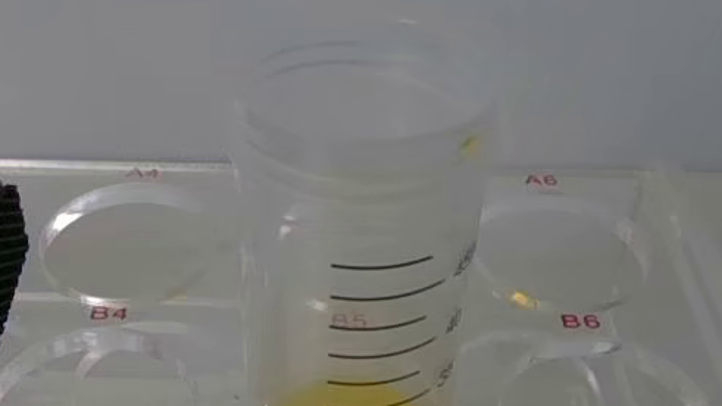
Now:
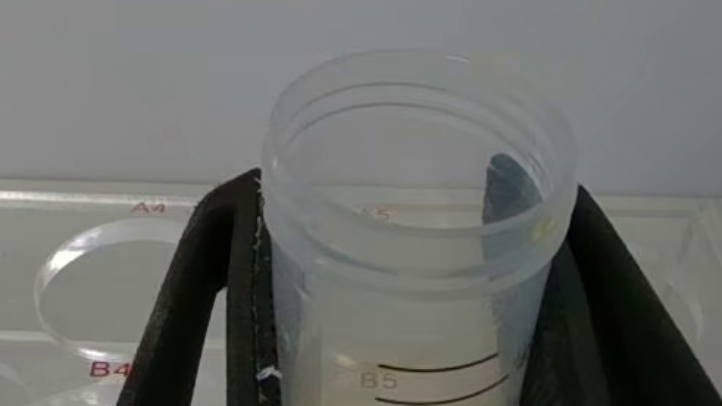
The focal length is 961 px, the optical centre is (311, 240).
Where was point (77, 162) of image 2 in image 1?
[76, 134]
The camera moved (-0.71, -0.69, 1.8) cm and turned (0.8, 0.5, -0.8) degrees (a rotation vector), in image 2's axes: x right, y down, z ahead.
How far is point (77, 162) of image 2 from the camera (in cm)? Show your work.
In image 1: (76, 134)
Lens distortion: small
Corrected for the turn = (76, 134) rotated by (-0.8, -0.5, 0.8) degrees = (69, 144)
Disparity in y = 144 - 162 = -18 px
Pixels from centre = 144 - 240 = -96 px
Depth = (focal length · move down - pixels from centre · move ahead) / disparity = (961 · (-0.69) - (-96) · 1.8) / (-18) = (-663.09 - (-172.8)) / (-18) = -490.29 / (-18) = 27.2 cm
